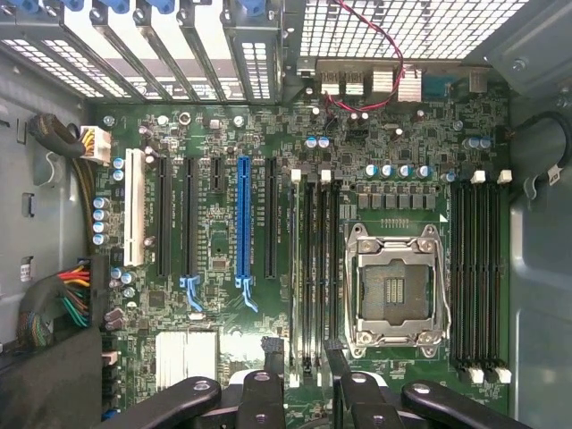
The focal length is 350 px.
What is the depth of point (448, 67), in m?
0.246
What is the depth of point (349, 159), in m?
0.272
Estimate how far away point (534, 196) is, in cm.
25.2
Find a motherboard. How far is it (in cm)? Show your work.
Location: (300, 223)
Endpoints: (112, 270), (507, 248)
Span in the image = √((507 − 112)² + (270 − 248)²) = 396 px
Actual span ≈ 30.3 cm
Distance = focal length × actual span / span in the image = 350 × 30.3 / 396 = 26.8 cm
